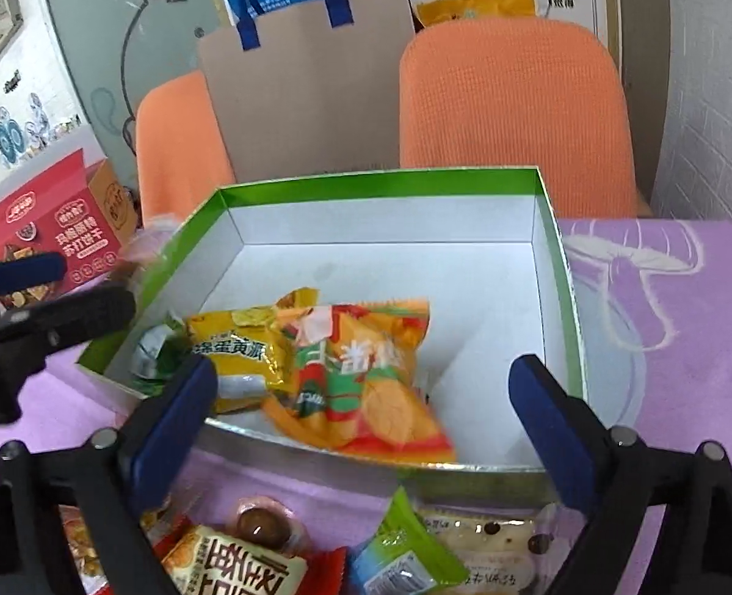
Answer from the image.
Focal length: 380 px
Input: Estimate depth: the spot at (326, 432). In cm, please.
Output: 13.9 cm
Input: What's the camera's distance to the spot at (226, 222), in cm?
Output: 33.2 cm
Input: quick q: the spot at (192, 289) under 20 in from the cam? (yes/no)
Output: Yes
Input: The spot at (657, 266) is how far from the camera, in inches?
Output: 9.0 in
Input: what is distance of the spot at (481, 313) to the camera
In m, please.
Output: 0.246 m
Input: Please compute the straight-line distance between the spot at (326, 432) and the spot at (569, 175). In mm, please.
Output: 510 mm
